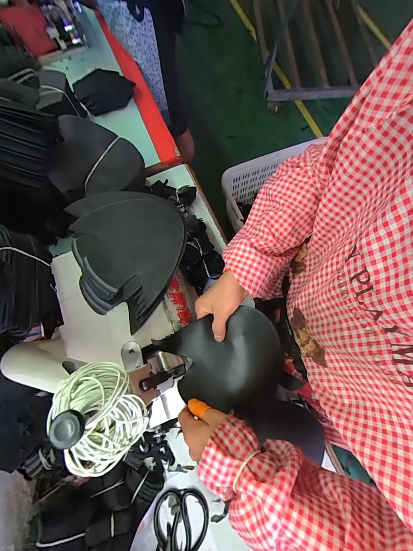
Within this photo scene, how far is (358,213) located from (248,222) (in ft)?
0.545

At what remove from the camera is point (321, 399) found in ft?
0.979

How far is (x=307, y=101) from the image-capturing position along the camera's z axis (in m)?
1.595

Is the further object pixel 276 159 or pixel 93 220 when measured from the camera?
pixel 276 159

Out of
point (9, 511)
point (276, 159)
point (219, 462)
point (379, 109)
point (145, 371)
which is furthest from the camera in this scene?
point (276, 159)

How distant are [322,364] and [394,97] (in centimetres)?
29.3

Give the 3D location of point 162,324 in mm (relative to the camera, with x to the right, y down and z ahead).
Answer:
(-75, 83, 391)

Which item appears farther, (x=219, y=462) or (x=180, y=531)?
(x=180, y=531)

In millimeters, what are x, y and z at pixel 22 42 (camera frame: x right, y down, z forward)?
(-568, -719, 707)

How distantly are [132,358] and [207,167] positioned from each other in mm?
1556

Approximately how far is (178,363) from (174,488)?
27.8cm

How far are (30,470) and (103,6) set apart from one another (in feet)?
3.802

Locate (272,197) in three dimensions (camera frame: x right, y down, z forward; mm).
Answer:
(102, -122, 358)

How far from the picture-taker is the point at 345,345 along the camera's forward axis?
25.1cm

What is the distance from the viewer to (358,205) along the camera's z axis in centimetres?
26.5

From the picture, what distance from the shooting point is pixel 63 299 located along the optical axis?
16.41 inches

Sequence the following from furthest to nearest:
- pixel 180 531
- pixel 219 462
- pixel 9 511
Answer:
pixel 180 531 > pixel 9 511 > pixel 219 462

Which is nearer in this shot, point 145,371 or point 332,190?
point 332,190

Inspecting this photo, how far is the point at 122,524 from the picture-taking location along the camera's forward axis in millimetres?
393

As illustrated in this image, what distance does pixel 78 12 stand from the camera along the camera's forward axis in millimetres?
736

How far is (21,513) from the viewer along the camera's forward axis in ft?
1.301

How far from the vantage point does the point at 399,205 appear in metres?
0.188

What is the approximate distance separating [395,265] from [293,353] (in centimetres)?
22.5
